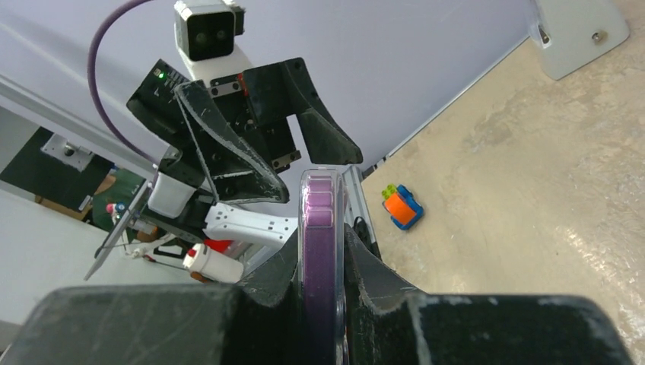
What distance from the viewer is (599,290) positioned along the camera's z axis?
36.2 centimetres

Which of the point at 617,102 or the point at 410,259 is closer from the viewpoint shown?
the point at 617,102

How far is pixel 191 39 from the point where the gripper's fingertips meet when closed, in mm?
216

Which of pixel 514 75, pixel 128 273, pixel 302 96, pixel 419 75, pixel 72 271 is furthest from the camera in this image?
pixel 128 273

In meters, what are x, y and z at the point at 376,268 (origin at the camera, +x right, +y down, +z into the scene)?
(0.015, 0.025, 0.102)

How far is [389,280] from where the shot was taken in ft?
0.301

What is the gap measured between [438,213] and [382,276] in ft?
1.734

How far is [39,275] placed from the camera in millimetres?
2196

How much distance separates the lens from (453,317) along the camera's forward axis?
36mm

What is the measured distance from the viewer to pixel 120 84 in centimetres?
80.6

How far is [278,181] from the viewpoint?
0.228m

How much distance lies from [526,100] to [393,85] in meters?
0.282

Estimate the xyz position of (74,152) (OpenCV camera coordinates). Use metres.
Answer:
(-0.814, -0.111, 1.044)

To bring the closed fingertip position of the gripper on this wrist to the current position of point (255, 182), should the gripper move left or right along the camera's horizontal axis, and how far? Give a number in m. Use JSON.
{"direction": "left", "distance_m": 0.054}

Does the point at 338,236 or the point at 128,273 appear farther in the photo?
the point at 128,273

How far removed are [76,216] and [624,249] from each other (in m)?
3.289

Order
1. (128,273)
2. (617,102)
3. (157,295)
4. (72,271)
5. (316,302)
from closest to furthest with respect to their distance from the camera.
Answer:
(157,295), (316,302), (617,102), (72,271), (128,273)

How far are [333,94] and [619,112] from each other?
20.49 inches

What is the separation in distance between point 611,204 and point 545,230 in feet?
0.250

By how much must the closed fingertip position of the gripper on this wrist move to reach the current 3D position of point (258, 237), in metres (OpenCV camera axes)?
(-0.124, 0.065, 0.444)

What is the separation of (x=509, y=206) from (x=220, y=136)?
1.431 feet

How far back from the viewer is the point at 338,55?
716 millimetres

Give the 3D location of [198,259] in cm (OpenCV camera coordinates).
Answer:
(-37.7, 21.1, 95.7)

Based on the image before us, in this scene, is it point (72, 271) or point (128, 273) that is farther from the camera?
point (128, 273)

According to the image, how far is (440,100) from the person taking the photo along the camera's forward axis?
2.522 ft

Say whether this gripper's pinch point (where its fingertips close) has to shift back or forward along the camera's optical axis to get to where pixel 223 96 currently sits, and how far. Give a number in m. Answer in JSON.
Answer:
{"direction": "forward", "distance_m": 0.141}

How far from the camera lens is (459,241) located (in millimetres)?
528
